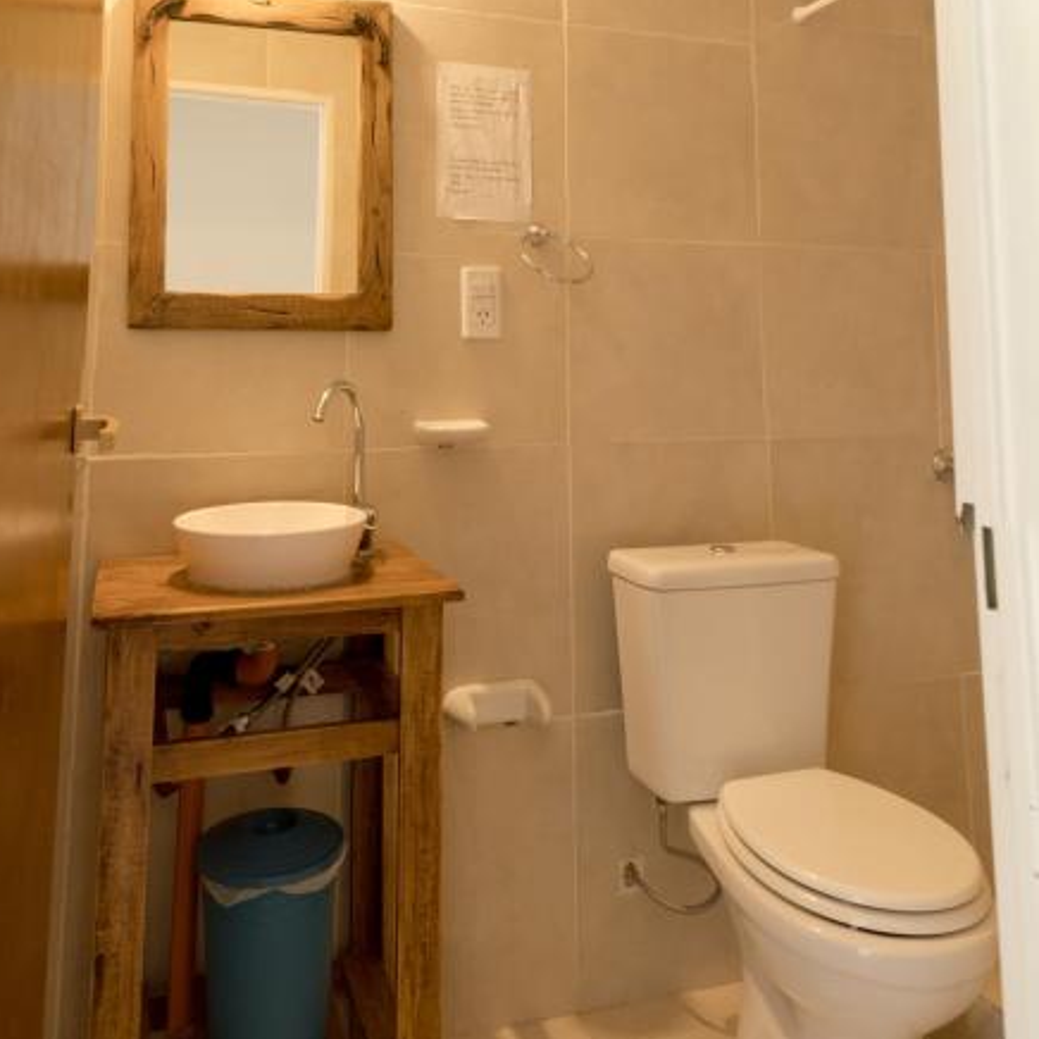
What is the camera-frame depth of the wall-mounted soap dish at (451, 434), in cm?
148.2
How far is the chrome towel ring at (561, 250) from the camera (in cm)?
160.0
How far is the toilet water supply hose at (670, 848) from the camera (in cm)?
160.6
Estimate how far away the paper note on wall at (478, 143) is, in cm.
157.4
